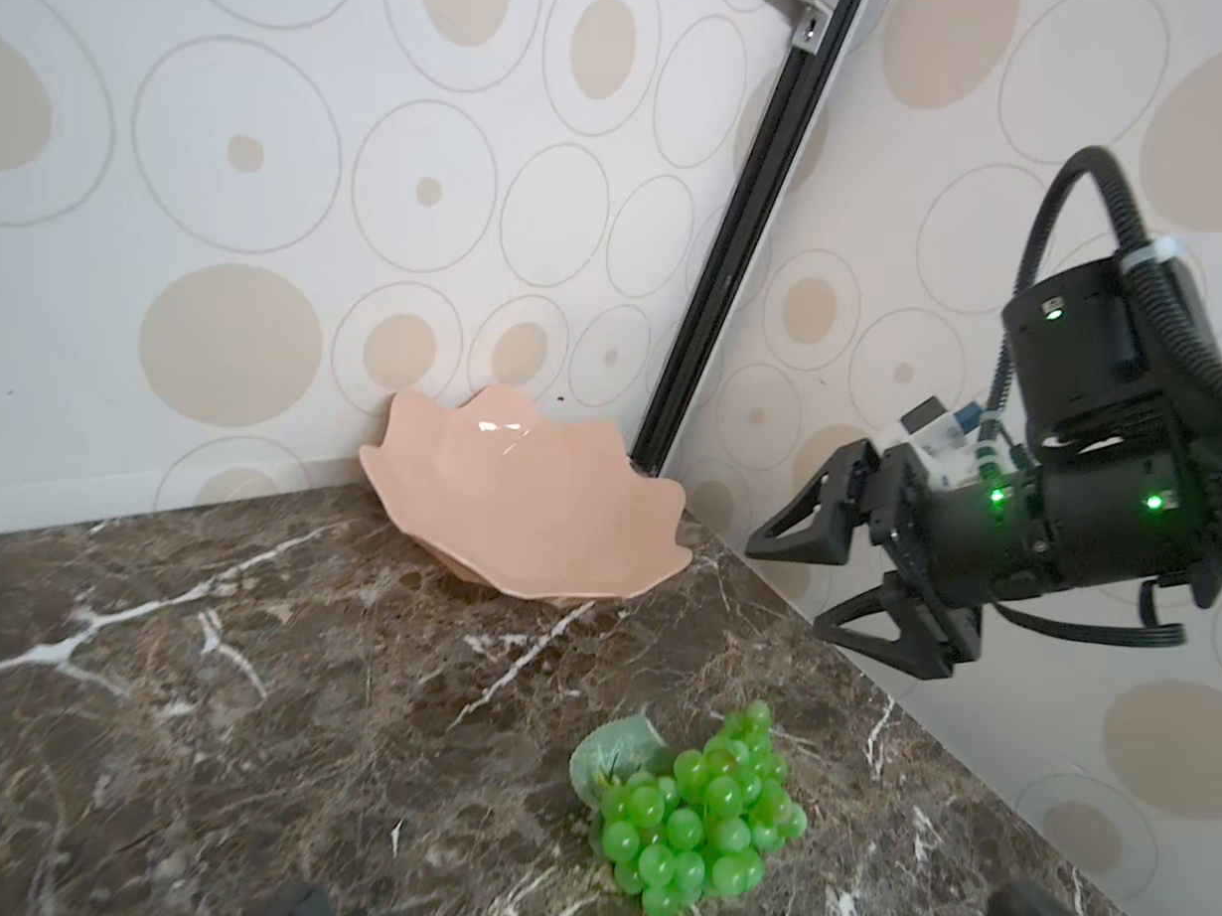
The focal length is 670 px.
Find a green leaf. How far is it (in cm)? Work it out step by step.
Location: (625, 747)
Opposite edges: (571, 781), (660, 735)
Apparent size = √((660 − 571)² + (781 − 735)²) = 100 px
Physical size ≈ 6.0 cm
Depth = focal length × physical size / apparent size = 670 × 6.0 / 100 = 40.2 cm
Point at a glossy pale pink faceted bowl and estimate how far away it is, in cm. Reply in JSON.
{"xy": [519, 495], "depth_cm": 57.6}
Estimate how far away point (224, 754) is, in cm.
33.1
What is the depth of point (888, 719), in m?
0.556
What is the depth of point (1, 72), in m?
0.294
